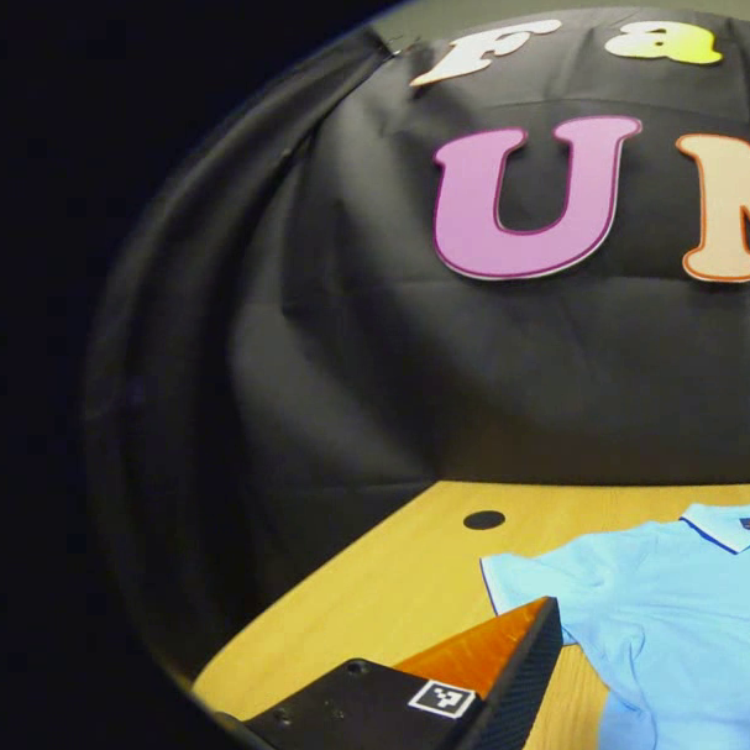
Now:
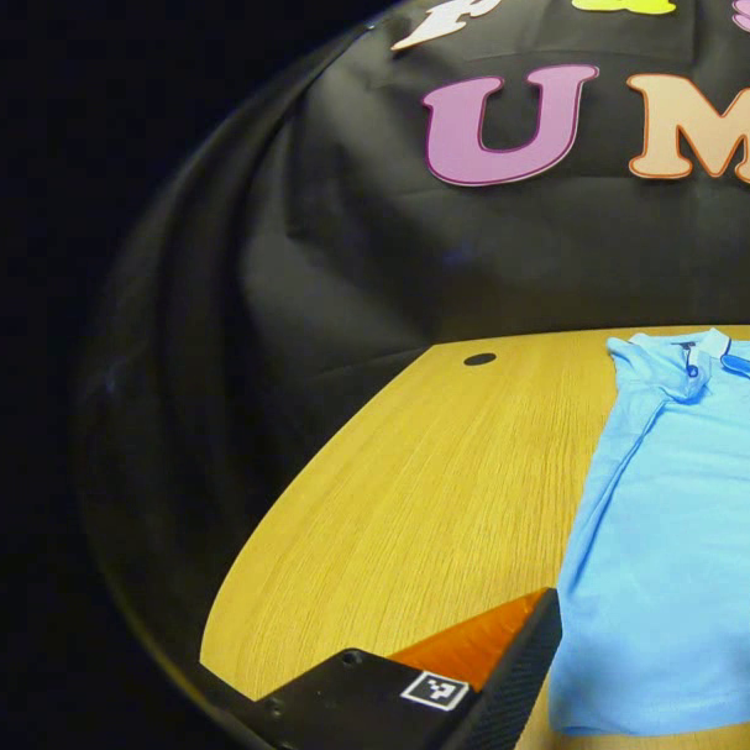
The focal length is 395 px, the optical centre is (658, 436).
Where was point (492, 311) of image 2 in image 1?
[510, 450]
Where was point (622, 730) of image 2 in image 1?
out of view
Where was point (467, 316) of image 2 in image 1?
[480, 452]
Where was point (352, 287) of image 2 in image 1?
[342, 393]
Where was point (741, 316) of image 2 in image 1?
out of view
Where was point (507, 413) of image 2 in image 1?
hidden
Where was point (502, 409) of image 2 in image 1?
hidden
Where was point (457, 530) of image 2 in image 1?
out of view
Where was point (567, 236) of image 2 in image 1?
[605, 359]
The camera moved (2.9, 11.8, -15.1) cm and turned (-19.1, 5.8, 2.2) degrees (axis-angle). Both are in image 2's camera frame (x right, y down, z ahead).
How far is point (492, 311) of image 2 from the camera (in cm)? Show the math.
Same point in image 1: (510, 450)
Lens distortion: too large to triangulate
Depth by eye ≈ 65.3 cm
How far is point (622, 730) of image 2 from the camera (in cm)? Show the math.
Same point in image 1: out of view, so can't triangulate
Depth by eye ≈ 14.0 cm
